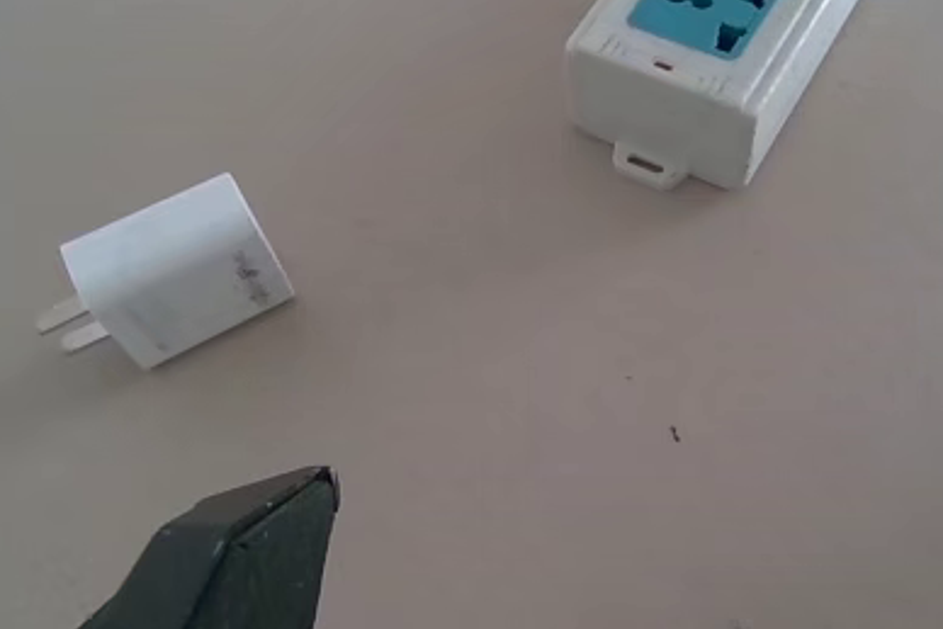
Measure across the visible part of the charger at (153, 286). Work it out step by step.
Actual size ≈ 3.7 cm
Edges: (120, 220), (185, 350)
Apparent size = √((185 − 120)² + (350 − 220)²) = 145 px
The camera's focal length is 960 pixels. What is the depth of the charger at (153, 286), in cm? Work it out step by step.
Distance = focal length × actual size ÷ apparent size = 960 × 3.7 ÷ 145 = 24.5 cm
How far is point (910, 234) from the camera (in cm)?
26.0
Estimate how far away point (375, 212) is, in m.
0.274
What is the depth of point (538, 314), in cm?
25.6
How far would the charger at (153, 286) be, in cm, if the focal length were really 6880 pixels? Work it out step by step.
Distance = focal length × actual size ÷ apparent size = 6880 × 3.7 ÷ 145 = 175.6 cm
